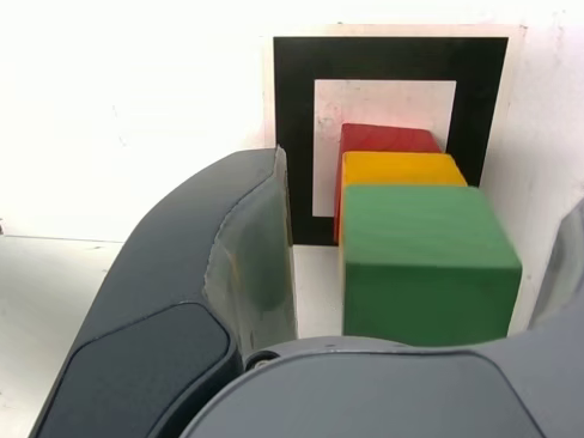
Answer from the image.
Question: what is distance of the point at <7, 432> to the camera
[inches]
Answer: Looks like 14 in.

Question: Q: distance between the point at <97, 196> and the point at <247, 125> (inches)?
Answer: About 4 in, straight-line.

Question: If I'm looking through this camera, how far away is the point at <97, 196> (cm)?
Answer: 25 cm from the camera.

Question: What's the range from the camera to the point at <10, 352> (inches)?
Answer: I'd say 12 in.

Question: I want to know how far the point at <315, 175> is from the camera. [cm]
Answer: Its depth is about 23 cm.

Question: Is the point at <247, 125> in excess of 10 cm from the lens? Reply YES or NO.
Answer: YES

